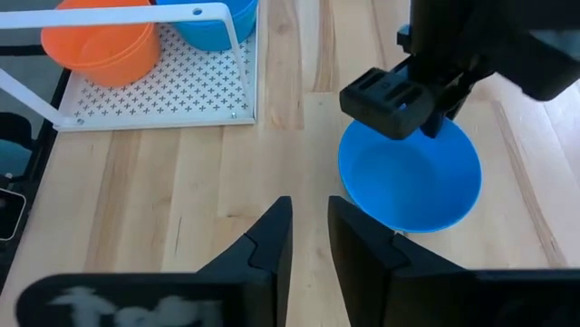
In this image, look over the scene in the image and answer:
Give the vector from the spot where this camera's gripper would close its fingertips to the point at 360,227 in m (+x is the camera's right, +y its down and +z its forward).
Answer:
(0.009, -0.001, -0.029)

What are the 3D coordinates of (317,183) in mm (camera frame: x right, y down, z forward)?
(29, 20, 293)

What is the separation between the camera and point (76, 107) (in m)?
0.334

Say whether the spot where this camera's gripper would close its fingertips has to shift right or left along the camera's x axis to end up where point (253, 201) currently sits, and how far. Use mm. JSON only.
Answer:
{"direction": "left", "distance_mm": 44}

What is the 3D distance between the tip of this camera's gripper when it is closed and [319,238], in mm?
171

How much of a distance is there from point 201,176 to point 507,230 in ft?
0.969

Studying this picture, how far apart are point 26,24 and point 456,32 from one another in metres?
0.286

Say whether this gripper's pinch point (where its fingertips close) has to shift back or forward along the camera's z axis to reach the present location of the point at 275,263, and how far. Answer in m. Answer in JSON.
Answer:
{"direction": "back", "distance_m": 0.048}

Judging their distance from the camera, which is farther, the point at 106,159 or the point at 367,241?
the point at 106,159

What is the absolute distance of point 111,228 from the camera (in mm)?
280

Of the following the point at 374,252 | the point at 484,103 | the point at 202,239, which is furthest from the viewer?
the point at 484,103

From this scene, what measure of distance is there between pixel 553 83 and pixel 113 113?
38.1 centimetres

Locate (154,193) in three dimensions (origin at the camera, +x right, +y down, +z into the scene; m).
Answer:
(-0.133, 0.030, 0.293)

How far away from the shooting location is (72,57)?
31.7 centimetres

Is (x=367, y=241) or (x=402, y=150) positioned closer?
(x=367, y=241)

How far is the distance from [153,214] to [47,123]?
17.4cm

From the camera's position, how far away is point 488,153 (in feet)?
0.985

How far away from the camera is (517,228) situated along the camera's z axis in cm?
26.9

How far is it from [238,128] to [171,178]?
3.40 inches

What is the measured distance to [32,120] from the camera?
329 mm

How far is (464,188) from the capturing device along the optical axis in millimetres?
251

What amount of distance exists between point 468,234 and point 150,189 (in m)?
0.307

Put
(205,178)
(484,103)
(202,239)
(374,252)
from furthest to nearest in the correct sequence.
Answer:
(484,103) → (205,178) → (202,239) → (374,252)

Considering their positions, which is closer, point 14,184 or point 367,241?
point 367,241

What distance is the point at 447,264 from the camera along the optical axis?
0.062m

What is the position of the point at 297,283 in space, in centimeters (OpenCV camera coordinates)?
(0.8, 10.5, 25.6)

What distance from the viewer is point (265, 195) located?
0.289 m
